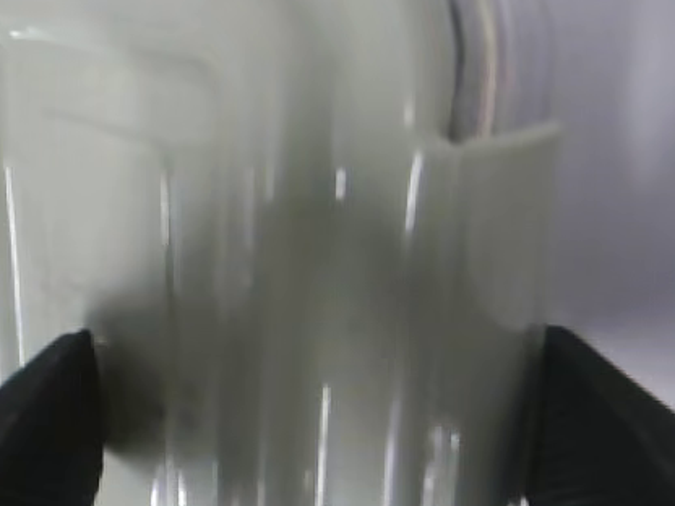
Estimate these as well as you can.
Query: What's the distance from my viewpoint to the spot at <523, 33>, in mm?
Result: 125 millimetres.
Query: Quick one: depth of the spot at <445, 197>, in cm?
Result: 9 centimetres.
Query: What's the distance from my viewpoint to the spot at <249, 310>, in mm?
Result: 98 millimetres.
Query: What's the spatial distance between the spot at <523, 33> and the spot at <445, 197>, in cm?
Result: 5 centimetres.
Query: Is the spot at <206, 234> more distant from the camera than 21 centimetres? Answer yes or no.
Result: No.
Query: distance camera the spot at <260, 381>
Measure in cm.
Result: 10 centimetres.
